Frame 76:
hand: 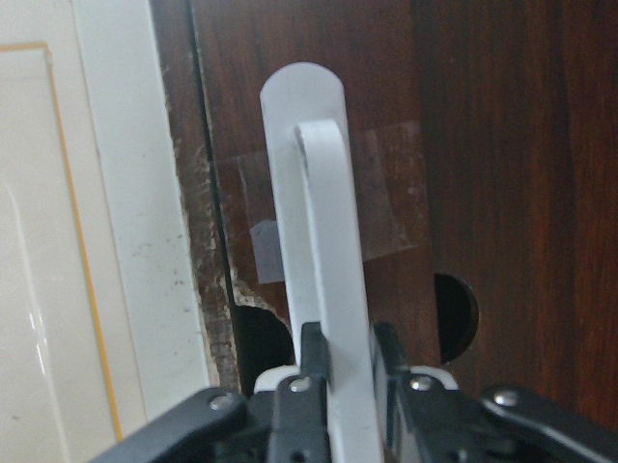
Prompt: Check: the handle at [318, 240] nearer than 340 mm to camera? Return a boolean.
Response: True

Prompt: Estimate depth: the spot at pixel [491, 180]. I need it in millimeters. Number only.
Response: 184

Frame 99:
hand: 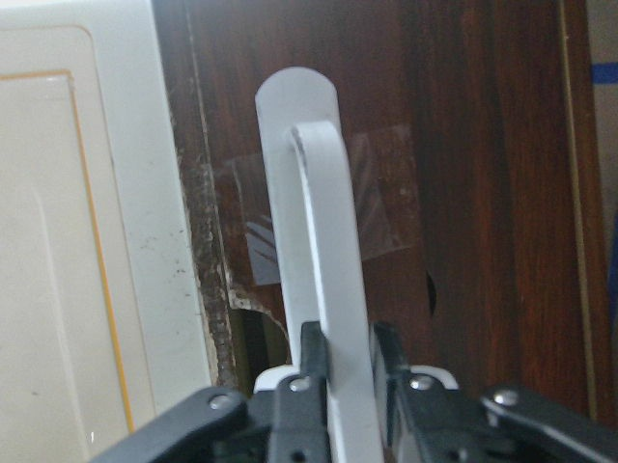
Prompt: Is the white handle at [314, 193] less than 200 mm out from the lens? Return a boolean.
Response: True

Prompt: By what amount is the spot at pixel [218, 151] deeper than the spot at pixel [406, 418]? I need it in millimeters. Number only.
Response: 105

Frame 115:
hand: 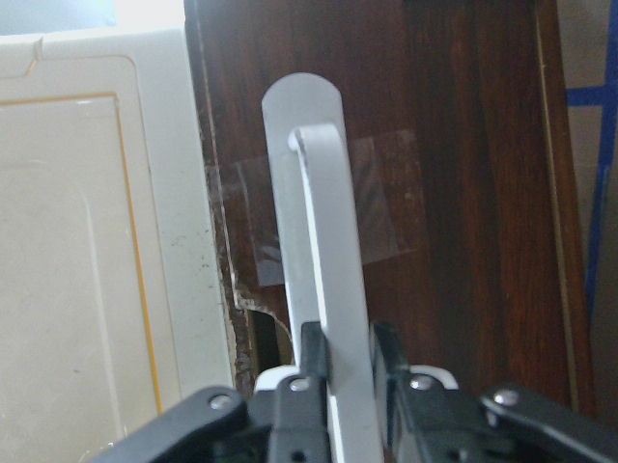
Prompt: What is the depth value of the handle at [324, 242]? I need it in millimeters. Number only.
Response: 144

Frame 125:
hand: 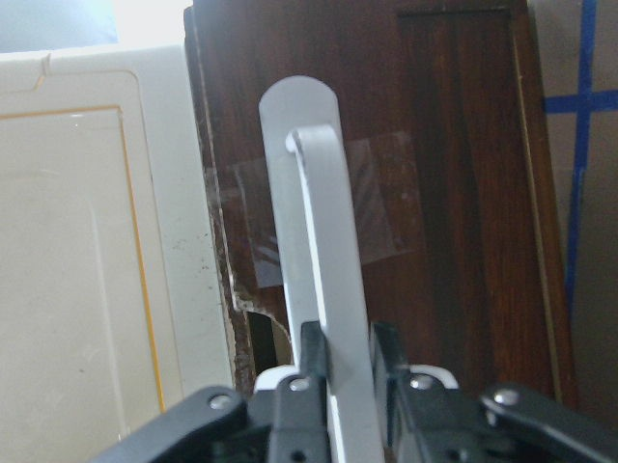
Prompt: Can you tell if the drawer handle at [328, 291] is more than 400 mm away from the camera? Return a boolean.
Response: False

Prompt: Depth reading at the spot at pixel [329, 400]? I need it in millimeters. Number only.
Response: 150

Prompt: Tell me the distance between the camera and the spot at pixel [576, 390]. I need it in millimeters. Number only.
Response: 274

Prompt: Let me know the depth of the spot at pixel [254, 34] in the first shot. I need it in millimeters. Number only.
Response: 171

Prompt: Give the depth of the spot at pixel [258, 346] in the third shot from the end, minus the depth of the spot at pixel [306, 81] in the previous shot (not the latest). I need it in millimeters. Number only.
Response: 49

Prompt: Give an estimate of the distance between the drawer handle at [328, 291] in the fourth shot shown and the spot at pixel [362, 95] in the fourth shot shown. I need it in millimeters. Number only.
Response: 133

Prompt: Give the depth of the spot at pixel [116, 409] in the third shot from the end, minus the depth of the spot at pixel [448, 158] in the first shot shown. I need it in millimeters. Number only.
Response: 37

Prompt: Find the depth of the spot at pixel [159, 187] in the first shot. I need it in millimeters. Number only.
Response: 180

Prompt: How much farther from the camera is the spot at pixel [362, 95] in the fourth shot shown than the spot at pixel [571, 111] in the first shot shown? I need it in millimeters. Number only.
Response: 59

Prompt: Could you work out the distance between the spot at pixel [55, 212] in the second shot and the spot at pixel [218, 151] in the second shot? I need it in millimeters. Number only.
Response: 82

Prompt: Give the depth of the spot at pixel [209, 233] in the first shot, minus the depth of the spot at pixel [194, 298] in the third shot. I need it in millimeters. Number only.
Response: -71

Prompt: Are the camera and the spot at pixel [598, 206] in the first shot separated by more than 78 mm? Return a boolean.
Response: True

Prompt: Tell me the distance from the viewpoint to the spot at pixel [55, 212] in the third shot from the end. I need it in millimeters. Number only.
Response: 210

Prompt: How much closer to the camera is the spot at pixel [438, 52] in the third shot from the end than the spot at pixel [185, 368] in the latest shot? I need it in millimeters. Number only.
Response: 44

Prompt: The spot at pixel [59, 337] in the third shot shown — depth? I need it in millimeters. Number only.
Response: 243

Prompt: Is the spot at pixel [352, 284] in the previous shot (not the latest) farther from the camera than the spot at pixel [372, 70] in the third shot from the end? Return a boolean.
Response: False

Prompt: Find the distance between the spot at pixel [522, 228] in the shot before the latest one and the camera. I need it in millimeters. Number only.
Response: 256

